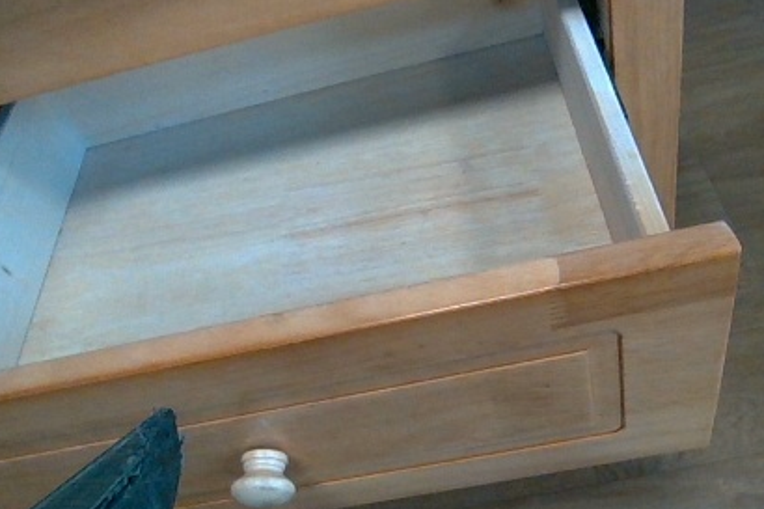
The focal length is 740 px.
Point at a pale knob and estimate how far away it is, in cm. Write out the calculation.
Location: (263, 480)
Opposite edges: (263, 448), (263, 508)
Size in pixels = 508 - 448 = 60 px
Actual size: about 2.2 cm
Depth = focal length * actual size / size in pixels = 740 * 2.2 / 60 = 27.1 cm
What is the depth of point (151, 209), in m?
0.466
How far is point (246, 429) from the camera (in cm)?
28.0
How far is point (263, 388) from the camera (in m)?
0.259
